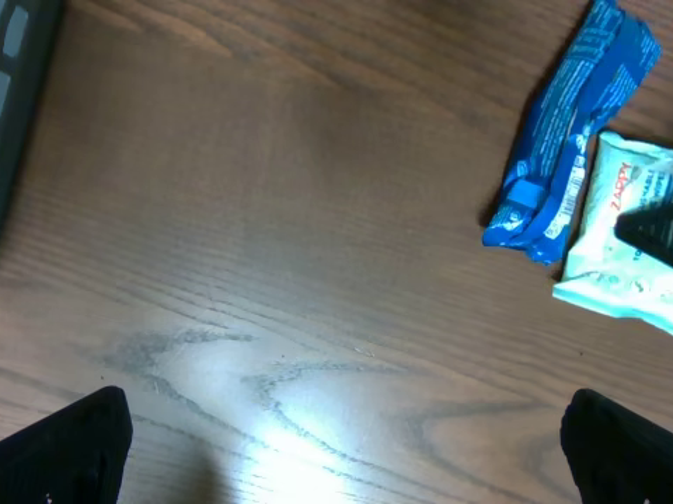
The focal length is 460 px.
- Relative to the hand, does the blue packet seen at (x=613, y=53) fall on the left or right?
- Hmm, right.
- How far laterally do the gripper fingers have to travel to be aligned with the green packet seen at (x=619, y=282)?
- 7.7 inches to the right, roughly.
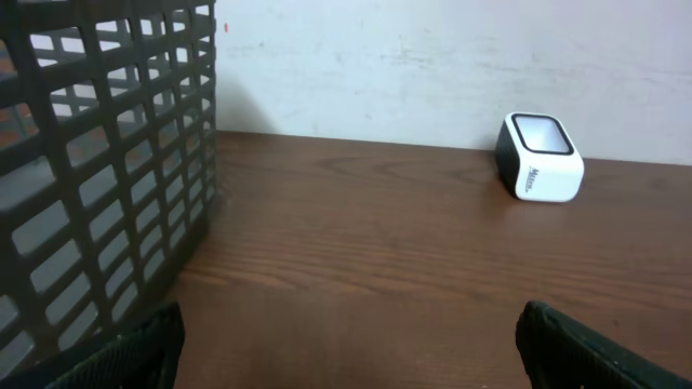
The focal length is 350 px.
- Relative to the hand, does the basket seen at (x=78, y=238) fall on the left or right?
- Hmm, left.
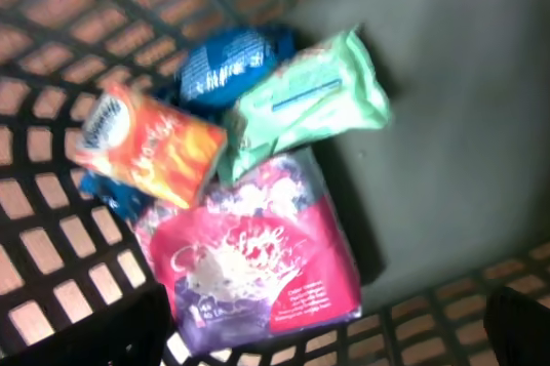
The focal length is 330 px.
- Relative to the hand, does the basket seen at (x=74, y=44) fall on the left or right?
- Hmm, left.
